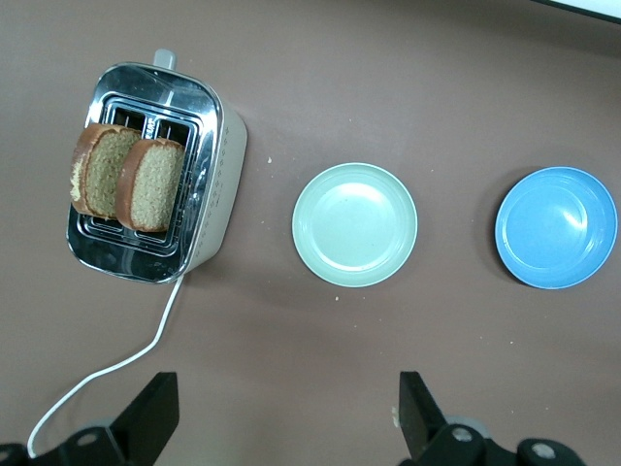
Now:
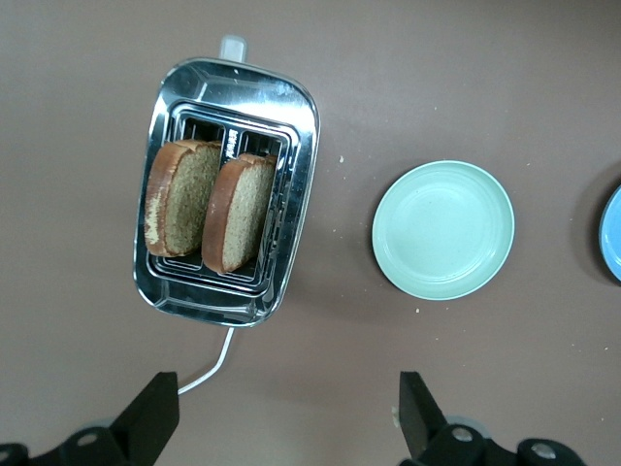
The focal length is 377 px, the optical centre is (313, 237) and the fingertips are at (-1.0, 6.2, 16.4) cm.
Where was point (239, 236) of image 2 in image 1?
[151, 202]
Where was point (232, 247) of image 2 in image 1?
[143, 209]
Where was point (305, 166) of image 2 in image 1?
[208, 149]
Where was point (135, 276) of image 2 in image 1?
[67, 234]
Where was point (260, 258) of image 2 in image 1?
[171, 224]
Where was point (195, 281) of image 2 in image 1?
[116, 241]
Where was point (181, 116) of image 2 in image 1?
[112, 106]
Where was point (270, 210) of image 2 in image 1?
[180, 184]
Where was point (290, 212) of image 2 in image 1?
[195, 185]
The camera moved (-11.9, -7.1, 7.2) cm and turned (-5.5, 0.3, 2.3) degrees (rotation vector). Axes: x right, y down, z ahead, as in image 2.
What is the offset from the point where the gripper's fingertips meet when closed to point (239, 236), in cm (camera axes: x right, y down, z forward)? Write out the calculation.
In image 1: (151, 202)
Lens distortion: small
Without the rotation = (151, 202) rotated by (5.5, -0.3, -2.3) degrees = (145, 172)
Parallax in x = 145 - 239 = -94 px
Pixels from centre = 145 - 313 = -168 px
Depth = (focal length · move right - pixels from centre · move ahead) / parallax = (377 · (-11.9) - (-168) · 7.2) / (-94) = (-4486.3 - (-1209.6)) / (-94) = -3276.7 / (-94) = 34.9 cm
Right of the camera = (x - centre x) · depth / focal length = (239 - 313) · 34.9 / 377 = -6.9 cm
Down from the camera = (y - centre y) · depth / focal length = (236 - 237) · 34.9 / 377 = -0.1 cm
From the fingertips = (right, down, depth) - fingertips = (-6.9, -0.1, 34.9) - (-1.0, 6.2, 16.4) = (-5.9, -6.3, 18.5) cm
If I closed now, would that point be between the fingertips? no
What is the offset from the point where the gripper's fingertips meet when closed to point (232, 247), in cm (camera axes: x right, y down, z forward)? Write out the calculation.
In image 1: (143, 209)
Lens distortion: small
Without the rotation = (143, 209) rotated by (5.5, -0.3, -2.3) degrees = (137, 179)
Parallax in x = 137 - 232 = -95 px
Pixels from centre = 137 - 313 = -176 px
Depth = (focal length · move right - pixels from centre · move ahead) / parallax = (377 · (-11.9) - (-176) · 7.2) / (-95) = (-4486.3 - (-1267.2)) / (-95) = -3219.1 / (-95) = 33.9 cm
Right of the camera = (x - centre x) · depth / focal length = (232 - 313) · 33.9 / 377 = -7.3 cm
Down from the camera = (y - centre y) · depth / focal length = (247 - 237) · 33.9 / 377 = 0.9 cm
From the fingertips = (right, down, depth) - fingertips = (-7.3, 0.9, 33.9) - (-1.0, 6.2, 16.4) = (-6.3, -5.3, 17.5) cm
If I closed now, would that point be between the fingertips? no
